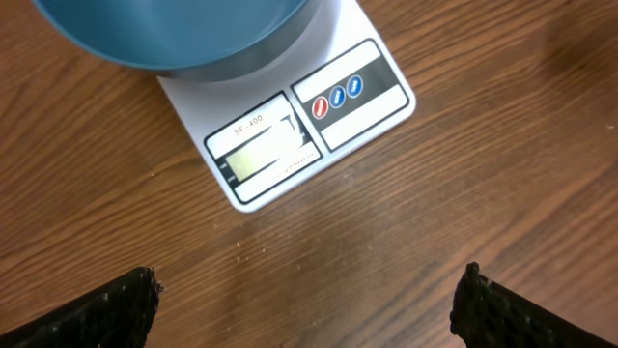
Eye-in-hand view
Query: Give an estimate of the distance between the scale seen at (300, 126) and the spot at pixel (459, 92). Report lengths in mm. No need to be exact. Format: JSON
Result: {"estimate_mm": 123}
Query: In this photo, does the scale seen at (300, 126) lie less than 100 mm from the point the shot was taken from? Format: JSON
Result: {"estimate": false}
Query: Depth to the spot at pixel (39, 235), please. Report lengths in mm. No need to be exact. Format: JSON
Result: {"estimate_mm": 247}
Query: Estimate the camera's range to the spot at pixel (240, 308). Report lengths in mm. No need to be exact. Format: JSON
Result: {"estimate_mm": 232}
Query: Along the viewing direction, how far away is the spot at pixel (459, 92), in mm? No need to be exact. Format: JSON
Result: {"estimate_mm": 235}
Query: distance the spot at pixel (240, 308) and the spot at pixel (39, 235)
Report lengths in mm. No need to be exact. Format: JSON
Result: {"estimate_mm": 173}
